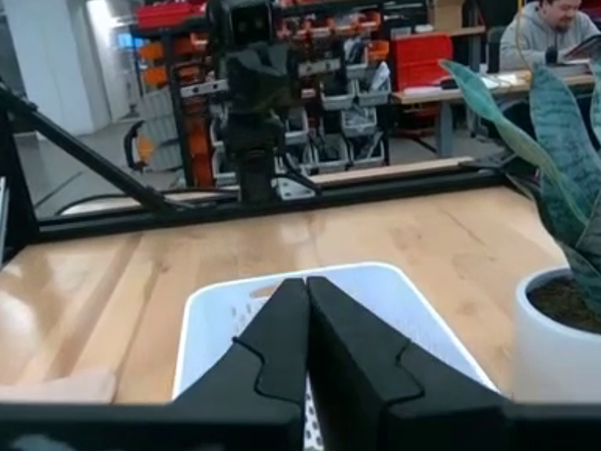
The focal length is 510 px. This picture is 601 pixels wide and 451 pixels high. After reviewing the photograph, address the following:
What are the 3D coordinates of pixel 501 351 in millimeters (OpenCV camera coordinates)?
(149, 95, 395)

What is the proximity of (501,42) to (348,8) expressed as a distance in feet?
3.451

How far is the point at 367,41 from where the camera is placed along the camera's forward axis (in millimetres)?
2113

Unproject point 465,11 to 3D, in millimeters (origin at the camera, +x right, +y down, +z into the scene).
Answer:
(1185, -1549, 3717)

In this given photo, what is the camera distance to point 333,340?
7.9 cm

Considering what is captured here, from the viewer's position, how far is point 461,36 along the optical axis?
11.868 feet

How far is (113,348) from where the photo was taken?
0.437 meters

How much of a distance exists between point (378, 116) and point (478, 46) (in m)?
1.846

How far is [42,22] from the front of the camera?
4427 mm

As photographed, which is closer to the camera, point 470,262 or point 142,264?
point 470,262

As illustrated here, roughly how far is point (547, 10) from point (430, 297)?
2613 millimetres

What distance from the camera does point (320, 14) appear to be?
2127 mm

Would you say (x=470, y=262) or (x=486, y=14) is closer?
(x=470, y=262)

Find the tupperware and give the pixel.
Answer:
[227, 317]

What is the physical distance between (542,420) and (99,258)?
0.667 m

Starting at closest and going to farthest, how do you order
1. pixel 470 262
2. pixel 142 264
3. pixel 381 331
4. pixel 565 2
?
pixel 381 331
pixel 470 262
pixel 142 264
pixel 565 2

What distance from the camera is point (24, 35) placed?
441.7 cm

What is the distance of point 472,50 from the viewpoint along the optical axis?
3.682 m
